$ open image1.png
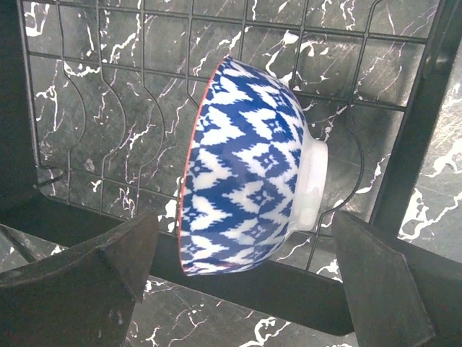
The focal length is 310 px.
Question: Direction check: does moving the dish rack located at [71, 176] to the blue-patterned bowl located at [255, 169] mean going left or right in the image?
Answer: Right.

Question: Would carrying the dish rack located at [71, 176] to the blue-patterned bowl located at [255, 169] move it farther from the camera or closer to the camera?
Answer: Closer.

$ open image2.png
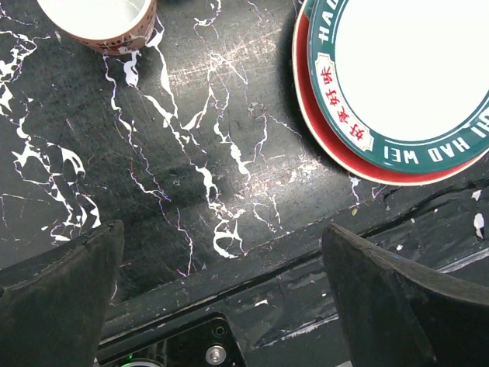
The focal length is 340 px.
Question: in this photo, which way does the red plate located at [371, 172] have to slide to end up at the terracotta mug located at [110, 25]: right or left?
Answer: Left.

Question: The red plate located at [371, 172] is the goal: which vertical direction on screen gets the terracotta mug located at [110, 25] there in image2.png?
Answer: Down.

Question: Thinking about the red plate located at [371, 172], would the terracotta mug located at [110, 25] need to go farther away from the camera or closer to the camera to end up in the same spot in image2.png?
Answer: Farther.

